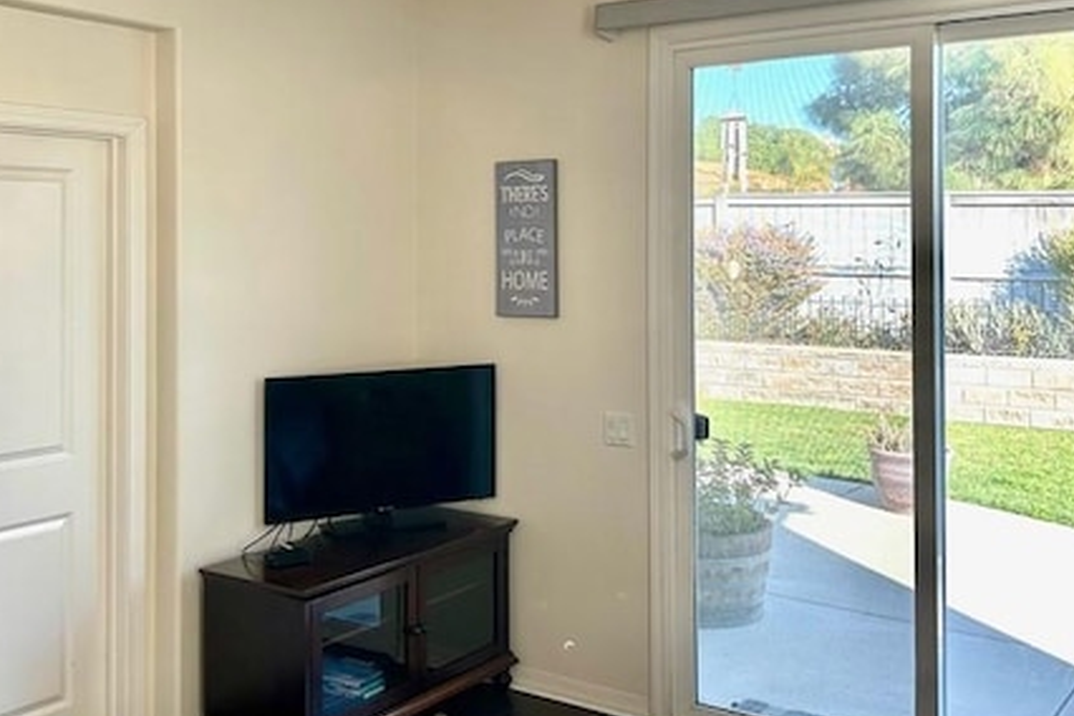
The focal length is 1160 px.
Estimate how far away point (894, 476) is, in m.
3.473
